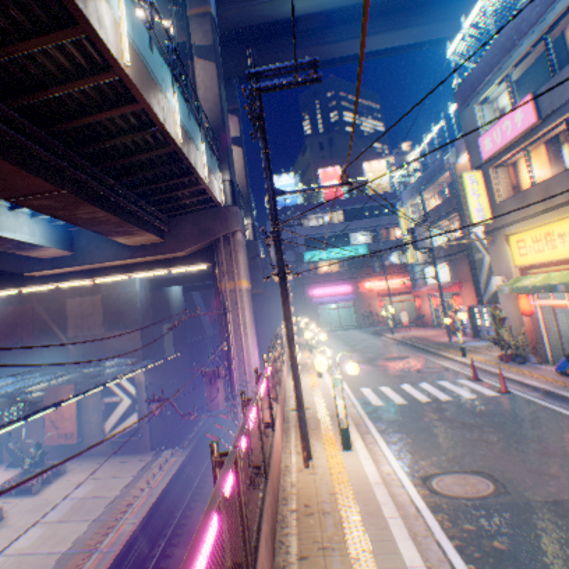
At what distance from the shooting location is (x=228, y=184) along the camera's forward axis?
24.8 m

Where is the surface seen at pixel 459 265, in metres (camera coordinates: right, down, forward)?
(12.37, -1.63, 34.63)

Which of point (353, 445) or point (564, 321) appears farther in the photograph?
point (564, 321)

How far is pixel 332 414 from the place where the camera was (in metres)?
14.8

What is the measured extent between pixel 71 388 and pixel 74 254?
13915mm

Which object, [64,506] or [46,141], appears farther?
[64,506]

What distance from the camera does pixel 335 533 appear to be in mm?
7510

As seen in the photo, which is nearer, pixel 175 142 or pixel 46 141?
pixel 46 141

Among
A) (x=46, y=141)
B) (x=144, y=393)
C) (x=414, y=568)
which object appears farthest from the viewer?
(x=144, y=393)

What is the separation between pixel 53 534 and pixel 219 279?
14706 mm

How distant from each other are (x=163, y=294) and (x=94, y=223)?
24367 millimetres

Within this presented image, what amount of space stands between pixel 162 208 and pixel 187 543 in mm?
16657

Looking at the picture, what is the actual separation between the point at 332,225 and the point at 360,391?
39.9 meters

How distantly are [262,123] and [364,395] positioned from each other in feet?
38.0

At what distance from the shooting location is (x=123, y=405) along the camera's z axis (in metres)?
33.3

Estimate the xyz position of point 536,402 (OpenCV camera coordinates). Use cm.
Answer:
(735, 337, 1512)

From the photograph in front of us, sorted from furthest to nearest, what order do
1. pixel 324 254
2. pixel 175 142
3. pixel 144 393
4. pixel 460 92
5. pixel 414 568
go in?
1. pixel 324 254
2. pixel 144 393
3. pixel 460 92
4. pixel 175 142
5. pixel 414 568

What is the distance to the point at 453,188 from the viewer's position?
31.5 meters

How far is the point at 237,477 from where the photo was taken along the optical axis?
4.30 m

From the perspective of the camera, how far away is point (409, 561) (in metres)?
6.69

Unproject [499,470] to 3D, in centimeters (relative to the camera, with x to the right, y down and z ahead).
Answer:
(416, 360, 1011)

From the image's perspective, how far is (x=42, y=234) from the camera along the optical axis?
20960 mm

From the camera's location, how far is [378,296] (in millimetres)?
56921
